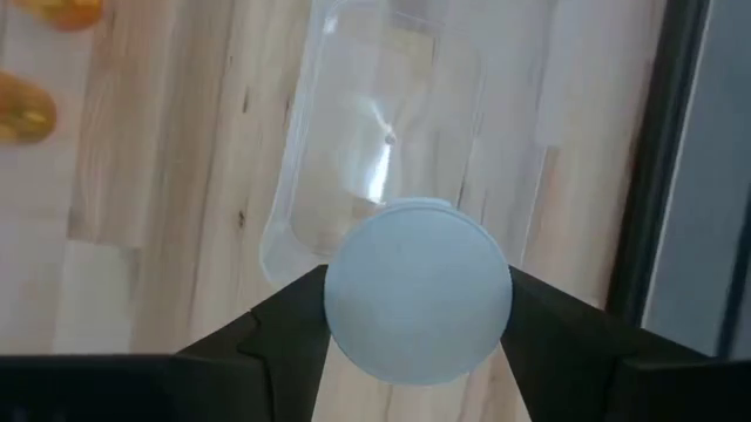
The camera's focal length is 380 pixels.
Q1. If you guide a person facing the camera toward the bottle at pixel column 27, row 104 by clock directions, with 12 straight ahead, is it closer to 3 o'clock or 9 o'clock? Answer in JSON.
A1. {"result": "3 o'clock"}

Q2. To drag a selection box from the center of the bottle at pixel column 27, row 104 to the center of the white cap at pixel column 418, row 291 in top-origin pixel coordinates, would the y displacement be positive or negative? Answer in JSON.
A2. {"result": "positive"}

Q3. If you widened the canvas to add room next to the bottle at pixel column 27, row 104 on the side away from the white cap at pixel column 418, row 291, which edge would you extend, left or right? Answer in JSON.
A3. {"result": "left"}

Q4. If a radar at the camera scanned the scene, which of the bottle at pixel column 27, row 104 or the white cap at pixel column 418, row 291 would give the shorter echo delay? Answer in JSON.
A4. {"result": "the white cap"}

